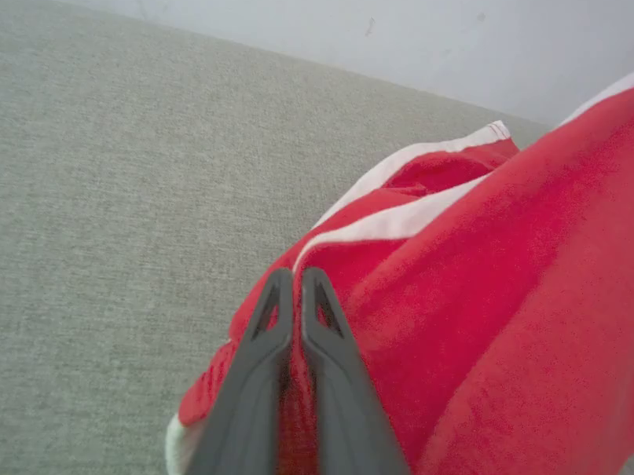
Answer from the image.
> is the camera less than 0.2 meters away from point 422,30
no
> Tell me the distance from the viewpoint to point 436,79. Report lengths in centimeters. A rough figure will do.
It's about 52 centimeters away.
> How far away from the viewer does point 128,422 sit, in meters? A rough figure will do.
Depth: 0.11 meters.
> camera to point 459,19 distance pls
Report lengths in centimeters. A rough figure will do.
46 centimeters.
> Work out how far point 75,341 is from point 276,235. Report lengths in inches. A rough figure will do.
Roughly 3 inches.
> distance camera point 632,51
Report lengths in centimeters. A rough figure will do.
50 centimeters.
